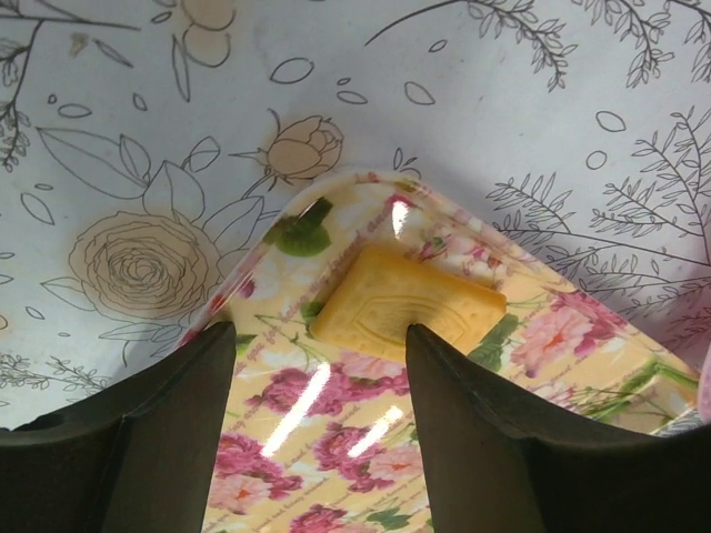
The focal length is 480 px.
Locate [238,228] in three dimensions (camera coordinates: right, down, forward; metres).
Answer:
(-0.032, -0.010, 0.128)

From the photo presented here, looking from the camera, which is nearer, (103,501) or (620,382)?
(103,501)

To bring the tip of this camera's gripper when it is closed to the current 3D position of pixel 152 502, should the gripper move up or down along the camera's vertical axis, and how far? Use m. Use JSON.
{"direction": "down", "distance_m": 0.020}

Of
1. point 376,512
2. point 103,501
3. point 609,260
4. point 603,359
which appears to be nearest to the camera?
point 103,501

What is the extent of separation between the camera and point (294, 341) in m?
0.157

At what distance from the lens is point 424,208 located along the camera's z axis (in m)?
0.135

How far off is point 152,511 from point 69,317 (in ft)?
0.262

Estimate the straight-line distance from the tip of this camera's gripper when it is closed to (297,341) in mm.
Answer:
13

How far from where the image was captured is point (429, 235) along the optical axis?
0.142 metres

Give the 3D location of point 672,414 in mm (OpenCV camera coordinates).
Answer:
(151, 71, 235)

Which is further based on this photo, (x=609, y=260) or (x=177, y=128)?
(x=609, y=260)

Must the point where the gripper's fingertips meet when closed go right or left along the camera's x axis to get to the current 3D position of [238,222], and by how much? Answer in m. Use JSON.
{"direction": "left", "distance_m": 0.021}

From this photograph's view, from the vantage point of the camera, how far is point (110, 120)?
0.103 metres

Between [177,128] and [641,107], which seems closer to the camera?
[177,128]

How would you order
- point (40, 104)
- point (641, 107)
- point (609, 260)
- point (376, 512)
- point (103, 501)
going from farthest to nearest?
point (376, 512) > point (609, 260) > point (641, 107) > point (40, 104) > point (103, 501)

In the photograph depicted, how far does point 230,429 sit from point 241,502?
0.196 ft

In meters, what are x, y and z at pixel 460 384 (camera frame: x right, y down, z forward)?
(0.020, 0.023, 0.093)

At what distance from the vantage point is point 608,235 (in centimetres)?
15.9

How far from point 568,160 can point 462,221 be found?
0.033 metres

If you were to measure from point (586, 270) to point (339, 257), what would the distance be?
89 mm

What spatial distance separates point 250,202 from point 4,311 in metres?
0.078

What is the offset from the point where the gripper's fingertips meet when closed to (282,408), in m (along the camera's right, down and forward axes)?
(-0.017, 0.033, 0.029)

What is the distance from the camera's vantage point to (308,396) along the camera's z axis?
177 millimetres

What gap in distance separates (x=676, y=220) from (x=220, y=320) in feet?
0.494

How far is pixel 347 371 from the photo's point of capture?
172 millimetres

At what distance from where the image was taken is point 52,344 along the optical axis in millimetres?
141

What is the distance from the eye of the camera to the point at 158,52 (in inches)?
3.81
